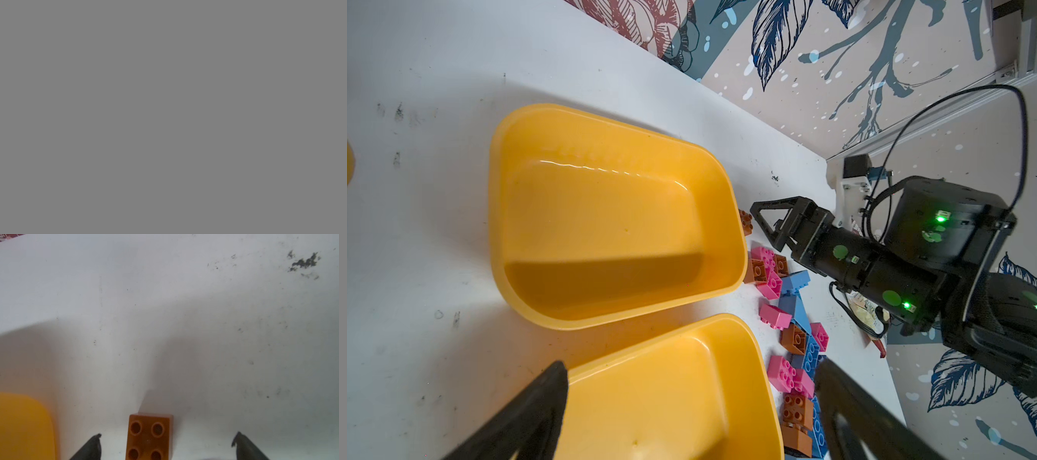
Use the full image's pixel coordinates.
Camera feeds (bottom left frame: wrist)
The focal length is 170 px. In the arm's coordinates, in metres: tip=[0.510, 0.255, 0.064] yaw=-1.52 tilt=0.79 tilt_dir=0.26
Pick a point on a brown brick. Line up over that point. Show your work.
Brown brick: pixel (148, 441)
Going straight down, the gripper lands at: (180, 432)
Error right in the image: about -0.020 m
Error up in the image: about -0.003 m
Image right, in the arm's axes = (cos(yaw), sin(yaw)) = (cos(-1.52), sin(-1.52)) = (0.051, -0.999)
Image up, in the arm's axes = (-sin(yaw), cos(yaw)) = (0.999, 0.051)
Move = error right * image right + error up * image up = -0.020 * (0.051, -0.999) + (-0.003) * (0.999, 0.051) = (-0.004, 0.020) m
Goal = tip + move = (0.510, 0.255) + (-0.004, 0.020) = (0.506, 0.275) m
Length of the move = sqrt((-0.004)^2 + 0.020^2) = 0.02040 m
Already lined up (within 0.02 m)? 0.02040 >= 0.02, so no
